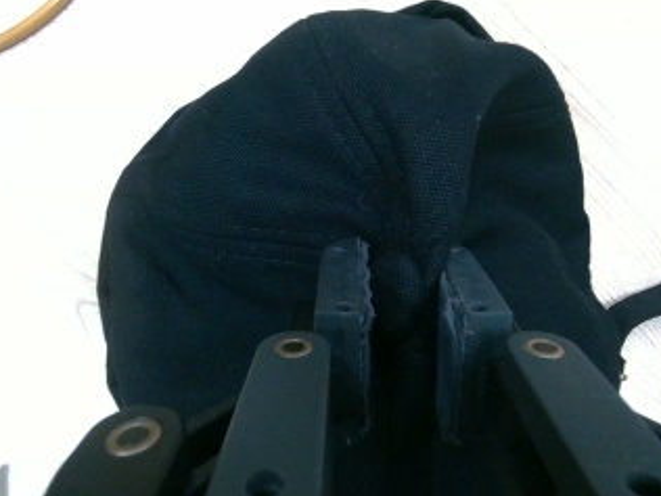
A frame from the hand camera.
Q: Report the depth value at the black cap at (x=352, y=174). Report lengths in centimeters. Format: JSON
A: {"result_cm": 10.1}
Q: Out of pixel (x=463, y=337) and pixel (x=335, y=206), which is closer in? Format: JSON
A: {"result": "pixel (x=463, y=337)"}
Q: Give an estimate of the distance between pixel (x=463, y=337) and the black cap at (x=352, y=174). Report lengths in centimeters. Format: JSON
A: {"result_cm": 4.4}
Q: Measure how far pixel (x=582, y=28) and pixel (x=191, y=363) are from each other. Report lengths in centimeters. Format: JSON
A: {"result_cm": 21.1}
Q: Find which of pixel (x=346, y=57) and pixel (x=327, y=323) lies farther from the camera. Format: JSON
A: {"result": "pixel (x=346, y=57)"}
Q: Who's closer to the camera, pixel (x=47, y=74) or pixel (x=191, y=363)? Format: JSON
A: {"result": "pixel (x=191, y=363)"}
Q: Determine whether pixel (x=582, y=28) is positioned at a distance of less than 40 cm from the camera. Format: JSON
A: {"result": true}
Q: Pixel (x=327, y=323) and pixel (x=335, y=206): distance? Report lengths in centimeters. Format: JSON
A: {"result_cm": 3.6}
